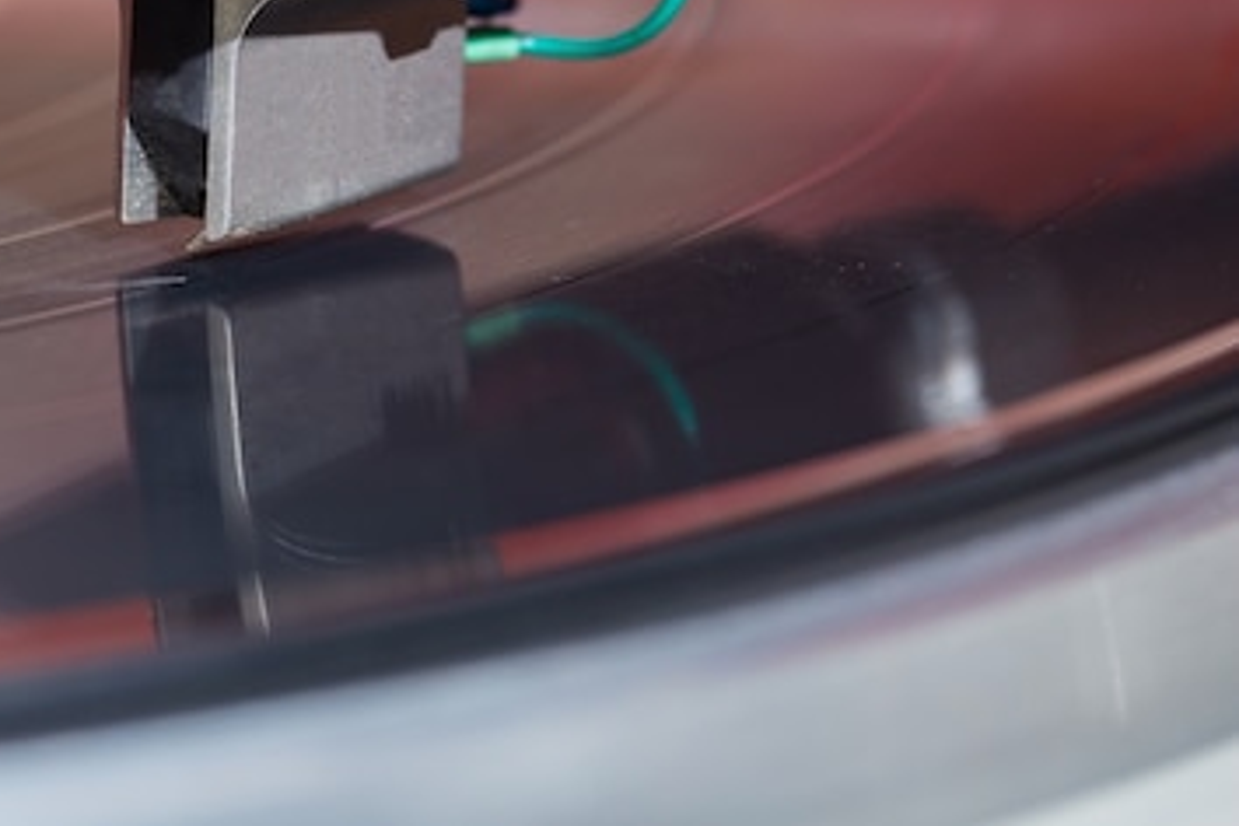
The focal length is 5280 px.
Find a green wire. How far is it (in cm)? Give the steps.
Position in the image: (582, 43)
Edges: (467, 61), (687, 1)
Apparent size = √((687 − 467)² + (61 − 1)²) = 228 px
Actual size ≈ 1.4 cm
Distance = focal length × actual size ÷ apparent size = 5280 × 1.4 ÷ 228 = 32.4 cm
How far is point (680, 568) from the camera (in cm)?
26.5
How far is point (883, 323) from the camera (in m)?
0.293
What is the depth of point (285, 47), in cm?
29.9
